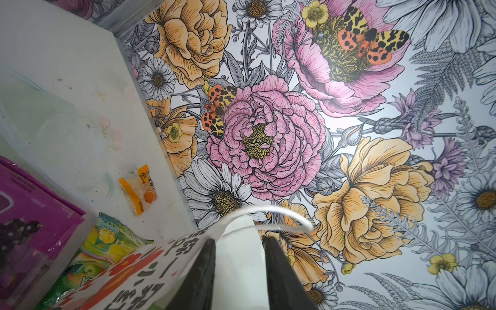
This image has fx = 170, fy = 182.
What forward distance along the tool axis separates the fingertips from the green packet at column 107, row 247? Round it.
Approx. 15 centimetres.
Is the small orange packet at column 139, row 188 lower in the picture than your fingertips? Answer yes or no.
No.
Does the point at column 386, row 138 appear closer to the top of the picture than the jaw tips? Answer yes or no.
Yes.
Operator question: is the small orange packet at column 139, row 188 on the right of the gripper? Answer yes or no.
no
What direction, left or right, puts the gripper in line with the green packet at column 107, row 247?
Left for the green packet at column 107, row 247.
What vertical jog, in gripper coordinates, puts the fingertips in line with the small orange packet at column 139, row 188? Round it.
Shift 18 centimetres down.
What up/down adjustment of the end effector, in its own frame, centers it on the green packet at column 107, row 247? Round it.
Move 20 centimetres down.
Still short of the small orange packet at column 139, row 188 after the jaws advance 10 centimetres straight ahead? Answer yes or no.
yes
